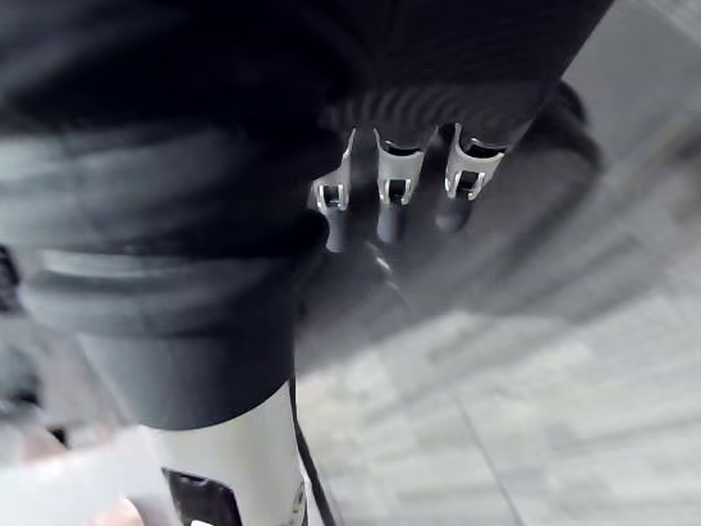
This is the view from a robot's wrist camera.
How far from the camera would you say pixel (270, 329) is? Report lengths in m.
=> around 0.063 m
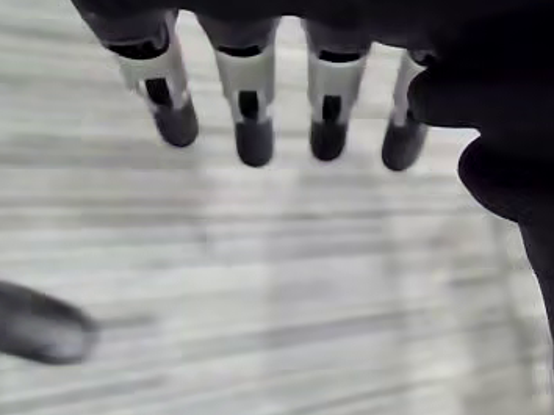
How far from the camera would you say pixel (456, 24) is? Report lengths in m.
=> around 0.055 m
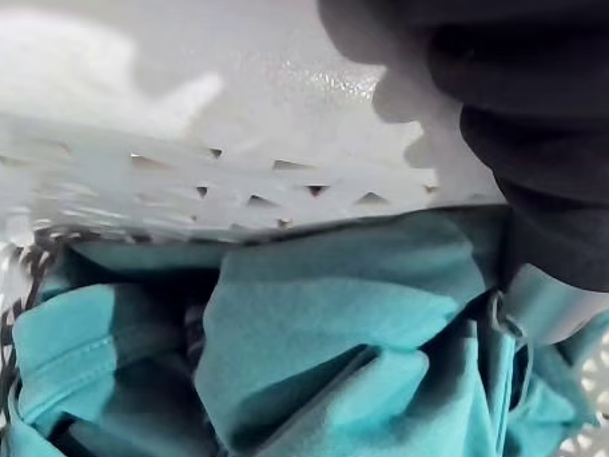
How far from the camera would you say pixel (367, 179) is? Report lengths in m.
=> around 0.077 m
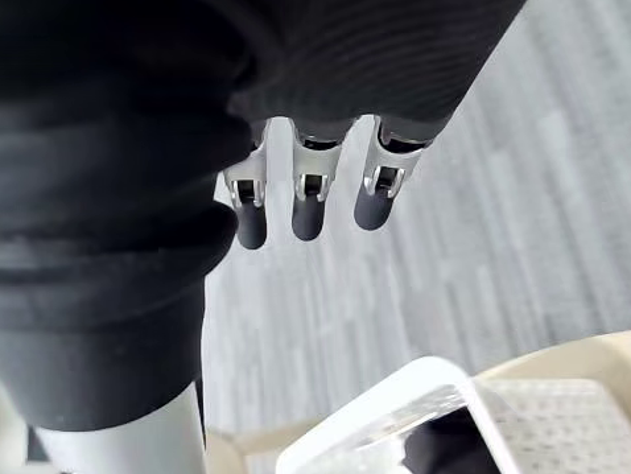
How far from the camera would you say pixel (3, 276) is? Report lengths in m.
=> around 0.046 m
